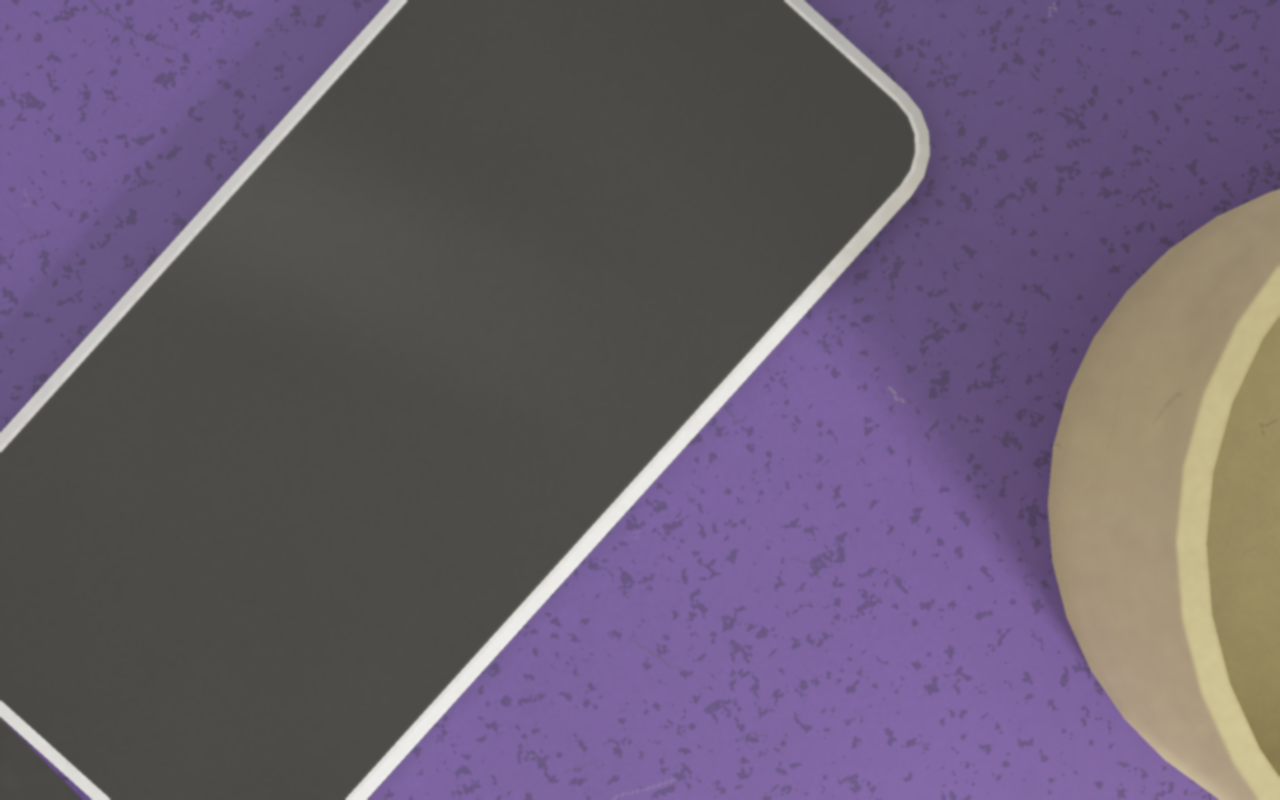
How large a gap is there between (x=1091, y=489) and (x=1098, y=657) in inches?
1.12

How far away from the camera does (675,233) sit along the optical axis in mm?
317

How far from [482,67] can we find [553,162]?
0.016 metres

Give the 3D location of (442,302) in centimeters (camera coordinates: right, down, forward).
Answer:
(-2.6, -1.3, 31.7)

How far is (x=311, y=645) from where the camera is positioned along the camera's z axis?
12.50 inches

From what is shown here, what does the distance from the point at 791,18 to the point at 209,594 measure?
4.27 inches

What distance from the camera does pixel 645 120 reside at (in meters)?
0.317

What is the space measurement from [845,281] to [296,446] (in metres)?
0.077

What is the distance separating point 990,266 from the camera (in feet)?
1.066

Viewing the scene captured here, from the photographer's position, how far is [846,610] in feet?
1.068

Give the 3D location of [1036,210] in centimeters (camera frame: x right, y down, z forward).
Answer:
(5.4, -2.6, 32.5)

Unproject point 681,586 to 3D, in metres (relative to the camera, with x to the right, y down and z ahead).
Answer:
(0.006, 0.025, 0.325)

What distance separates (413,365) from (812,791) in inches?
3.12

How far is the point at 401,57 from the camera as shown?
0.317 m

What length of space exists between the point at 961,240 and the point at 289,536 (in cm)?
9.9

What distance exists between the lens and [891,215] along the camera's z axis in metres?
0.318

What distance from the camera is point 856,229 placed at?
31.7 cm

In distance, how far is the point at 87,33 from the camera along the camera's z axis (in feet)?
1.067
